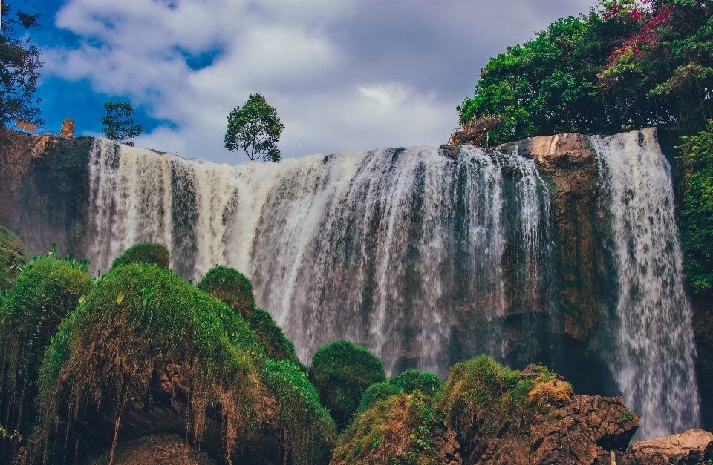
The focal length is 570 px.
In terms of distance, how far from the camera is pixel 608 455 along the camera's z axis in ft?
29.3

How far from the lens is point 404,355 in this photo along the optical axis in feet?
59.5

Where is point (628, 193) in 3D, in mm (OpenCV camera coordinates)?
(9003, -1277, 18703)

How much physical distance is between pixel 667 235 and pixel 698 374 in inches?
170

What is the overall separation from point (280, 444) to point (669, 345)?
13.1 metres

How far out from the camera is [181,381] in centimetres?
905

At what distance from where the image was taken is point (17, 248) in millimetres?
17547

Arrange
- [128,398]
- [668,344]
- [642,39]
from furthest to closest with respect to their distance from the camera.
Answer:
[642,39]
[668,344]
[128,398]

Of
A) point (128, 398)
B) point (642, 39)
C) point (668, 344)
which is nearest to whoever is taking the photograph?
point (128, 398)

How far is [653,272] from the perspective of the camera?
58.3 ft

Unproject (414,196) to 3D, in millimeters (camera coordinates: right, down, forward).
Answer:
(2012, -1230, 19516)

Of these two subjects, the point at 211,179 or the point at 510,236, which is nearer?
the point at 510,236

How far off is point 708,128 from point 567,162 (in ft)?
14.3

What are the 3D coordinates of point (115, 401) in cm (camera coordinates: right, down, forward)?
(-376, 264, 883)

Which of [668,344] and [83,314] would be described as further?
[668,344]

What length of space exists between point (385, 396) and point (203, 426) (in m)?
3.63

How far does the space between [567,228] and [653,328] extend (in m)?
3.92

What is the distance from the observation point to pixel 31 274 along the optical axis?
33.2 feet

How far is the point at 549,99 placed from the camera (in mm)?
25281

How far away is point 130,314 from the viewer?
9008 mm

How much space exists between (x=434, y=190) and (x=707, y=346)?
960 centimetres

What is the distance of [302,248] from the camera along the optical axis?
67.4 feet

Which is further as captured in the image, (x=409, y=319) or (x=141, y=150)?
(x=141, y=150)
